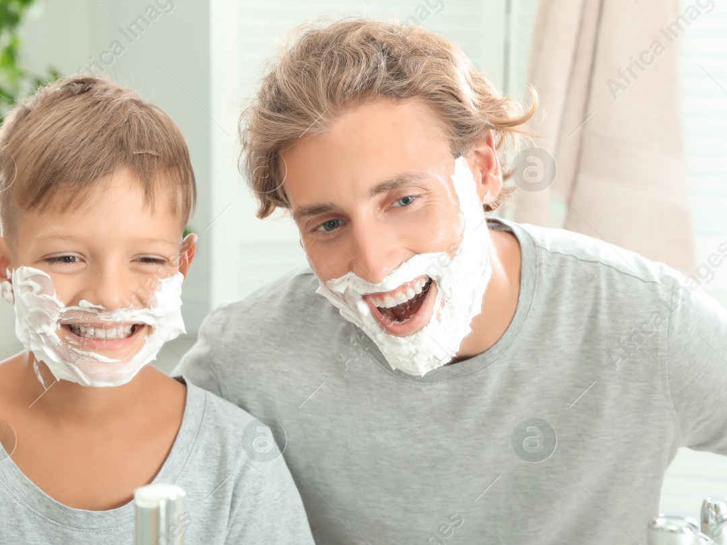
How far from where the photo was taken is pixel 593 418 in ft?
2.91

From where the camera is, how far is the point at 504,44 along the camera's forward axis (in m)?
1.65

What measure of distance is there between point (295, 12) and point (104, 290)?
999 millimetres

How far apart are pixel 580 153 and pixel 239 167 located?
0.66 metres

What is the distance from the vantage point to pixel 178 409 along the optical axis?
833mm

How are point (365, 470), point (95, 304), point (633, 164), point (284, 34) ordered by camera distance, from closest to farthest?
point (95, 304) < point (365, 470) < point (284, 34) < point (633, 164)

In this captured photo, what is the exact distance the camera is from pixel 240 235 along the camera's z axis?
1.64m

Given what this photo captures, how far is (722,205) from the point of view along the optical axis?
1.48m

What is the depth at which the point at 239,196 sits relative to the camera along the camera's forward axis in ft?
5.39

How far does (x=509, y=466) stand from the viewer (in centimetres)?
89

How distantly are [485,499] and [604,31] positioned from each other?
0.84 m

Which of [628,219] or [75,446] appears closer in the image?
[75,446]

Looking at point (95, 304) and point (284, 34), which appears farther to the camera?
point (284, 34)

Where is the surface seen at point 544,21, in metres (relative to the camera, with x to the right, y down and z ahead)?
(0.29, -0.40, 1.48)

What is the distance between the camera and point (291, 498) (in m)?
0.83

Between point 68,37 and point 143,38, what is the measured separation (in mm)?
325

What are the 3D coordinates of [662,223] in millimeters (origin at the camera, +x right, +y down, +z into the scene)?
(460, -75, 1431)

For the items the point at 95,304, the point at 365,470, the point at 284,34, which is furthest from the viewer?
the point at 284,34

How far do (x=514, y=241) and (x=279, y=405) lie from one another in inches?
11.8

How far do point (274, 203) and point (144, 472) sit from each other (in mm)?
284

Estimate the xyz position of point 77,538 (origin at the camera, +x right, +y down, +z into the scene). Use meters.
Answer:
(-0.23, 0.21, 0.76)

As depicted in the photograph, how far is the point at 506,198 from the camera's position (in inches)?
42.5

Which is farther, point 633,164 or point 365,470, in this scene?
point 633,164
